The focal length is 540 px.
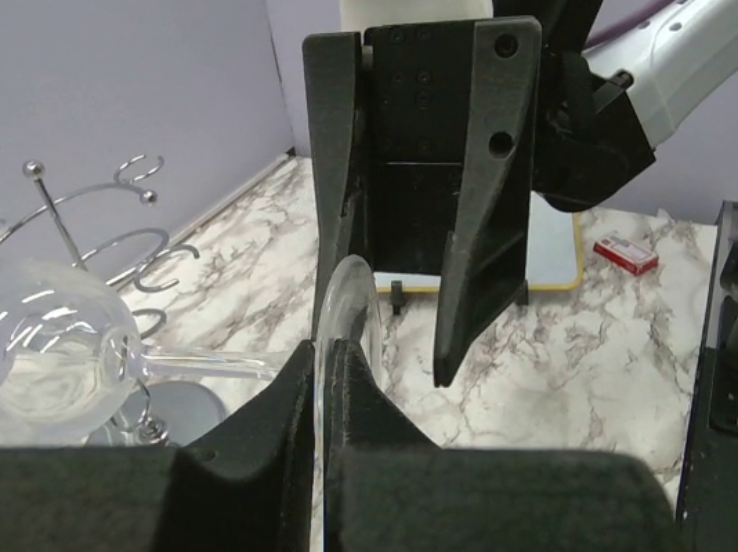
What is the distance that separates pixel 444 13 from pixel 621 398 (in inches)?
18.01

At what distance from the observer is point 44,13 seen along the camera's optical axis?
62.3cm

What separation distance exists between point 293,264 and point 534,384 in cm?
36.9

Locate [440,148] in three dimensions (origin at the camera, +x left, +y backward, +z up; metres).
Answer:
(-0.027, -0.212, 0.050)

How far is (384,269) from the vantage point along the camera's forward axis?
0.240m

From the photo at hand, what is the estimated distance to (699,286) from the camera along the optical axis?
65.4 centimetres

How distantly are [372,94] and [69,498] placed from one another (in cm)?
19.9

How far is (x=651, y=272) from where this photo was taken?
68.2 centimetres

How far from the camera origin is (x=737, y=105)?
700 millimetres

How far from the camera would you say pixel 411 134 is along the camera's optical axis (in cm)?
21.3

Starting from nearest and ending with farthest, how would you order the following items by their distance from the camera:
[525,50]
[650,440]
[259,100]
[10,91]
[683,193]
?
1. [525,50]
2. [650,440]
3. [10,91]
4. [683,193]
5. [259,100]

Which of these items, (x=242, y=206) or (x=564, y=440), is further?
(x=242, y=206)

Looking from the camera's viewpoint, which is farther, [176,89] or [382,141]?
[176,89]

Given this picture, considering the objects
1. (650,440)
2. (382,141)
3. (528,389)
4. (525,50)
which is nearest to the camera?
(525,50)

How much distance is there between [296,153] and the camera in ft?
3.655

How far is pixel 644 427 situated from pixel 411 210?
40.9 cm

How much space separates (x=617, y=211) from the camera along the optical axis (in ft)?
2.608

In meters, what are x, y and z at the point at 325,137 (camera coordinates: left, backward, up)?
(0.016, -0.198, 0.050)

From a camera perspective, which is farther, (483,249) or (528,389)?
(528,389)

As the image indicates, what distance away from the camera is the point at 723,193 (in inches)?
30.33

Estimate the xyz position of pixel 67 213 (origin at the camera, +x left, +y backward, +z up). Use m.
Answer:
(0.401, -0.704, 0.083)

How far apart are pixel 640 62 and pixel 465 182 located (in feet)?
0.559

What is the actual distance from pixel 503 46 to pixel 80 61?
667 mm
